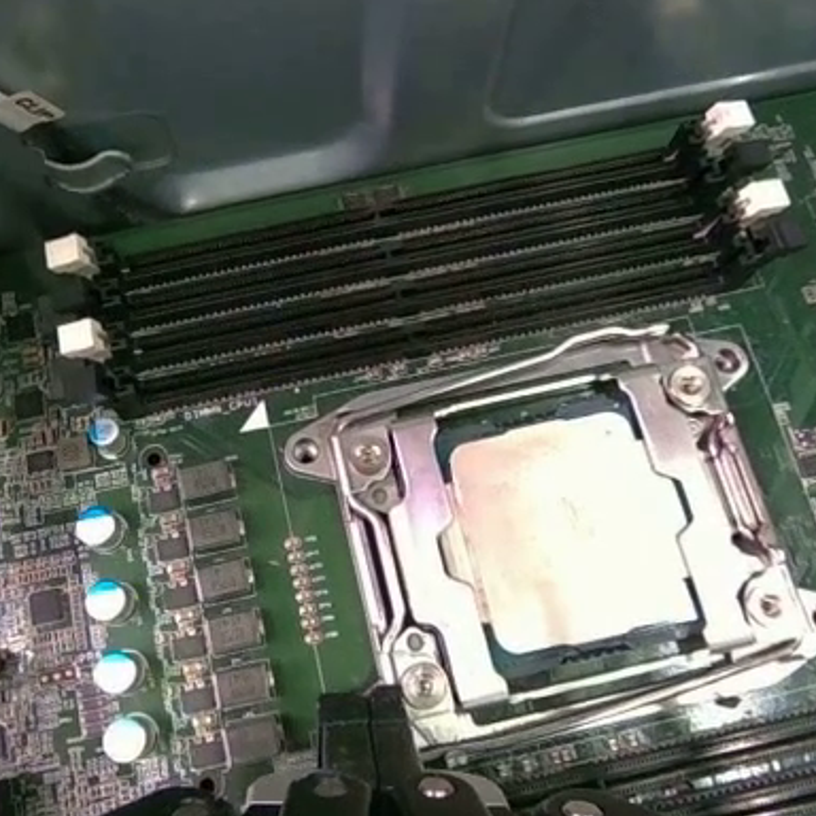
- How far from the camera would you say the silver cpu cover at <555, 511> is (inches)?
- Approximately 6.6 inches.
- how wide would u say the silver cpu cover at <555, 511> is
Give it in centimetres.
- Approximately 8.3 centimetres.
